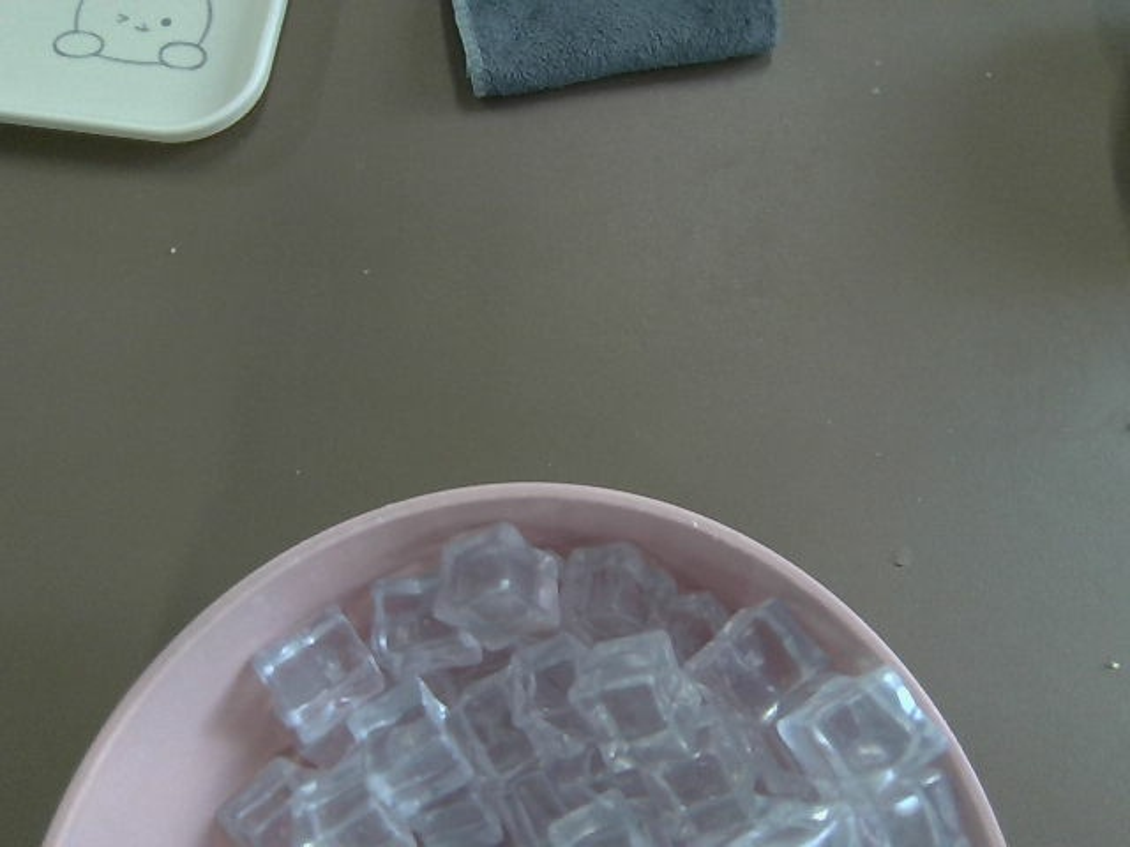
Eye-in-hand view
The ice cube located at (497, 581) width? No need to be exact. Around 3 centimeters.
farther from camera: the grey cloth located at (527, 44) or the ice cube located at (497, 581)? The grey cloth.
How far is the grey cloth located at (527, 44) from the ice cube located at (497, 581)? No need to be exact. Around 22 centimeters.
